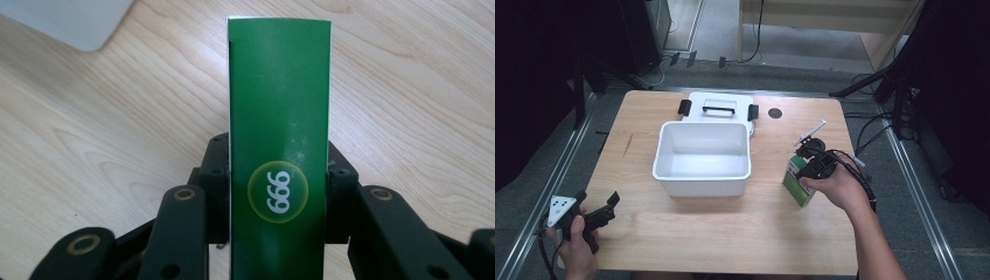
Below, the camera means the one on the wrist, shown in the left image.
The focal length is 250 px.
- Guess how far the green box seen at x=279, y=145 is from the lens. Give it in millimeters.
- about 75mm
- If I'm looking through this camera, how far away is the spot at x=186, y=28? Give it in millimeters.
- about 207mm
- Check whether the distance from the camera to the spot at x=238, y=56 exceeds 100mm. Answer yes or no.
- no
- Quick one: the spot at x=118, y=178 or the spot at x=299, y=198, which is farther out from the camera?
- the spot at x=118, y=178
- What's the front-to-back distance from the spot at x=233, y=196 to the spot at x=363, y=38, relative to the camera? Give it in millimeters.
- about 134mm
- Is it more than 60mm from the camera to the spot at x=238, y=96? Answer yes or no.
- yes
